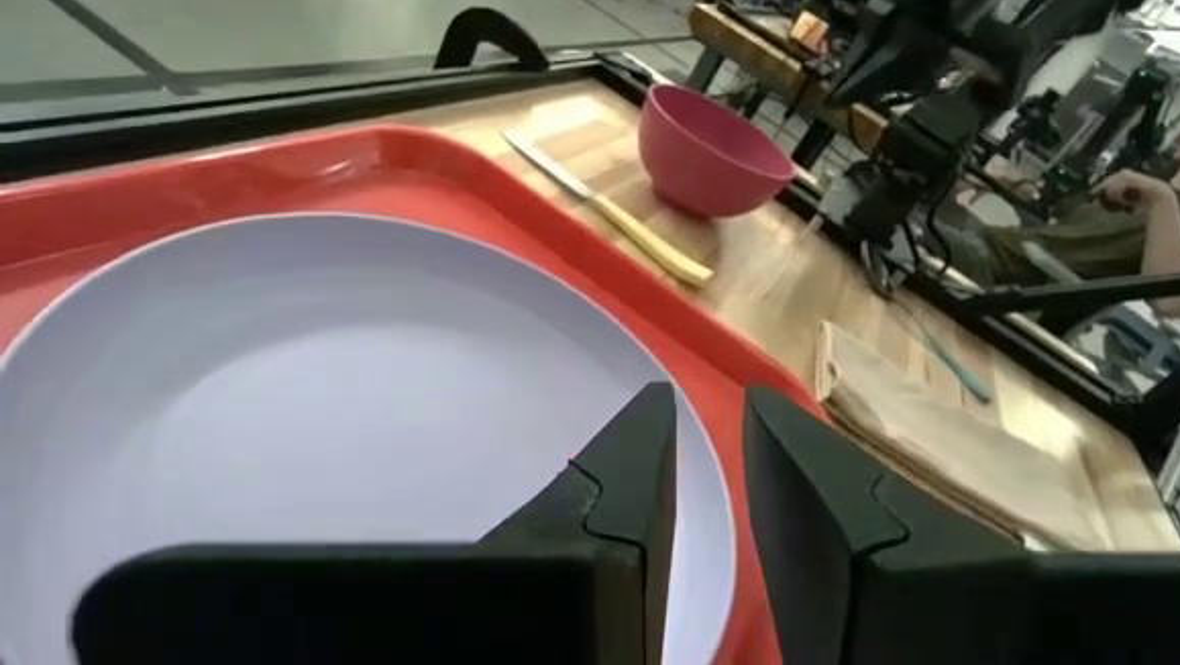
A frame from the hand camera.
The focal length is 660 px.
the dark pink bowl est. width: 5.1 in
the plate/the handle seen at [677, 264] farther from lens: The handle
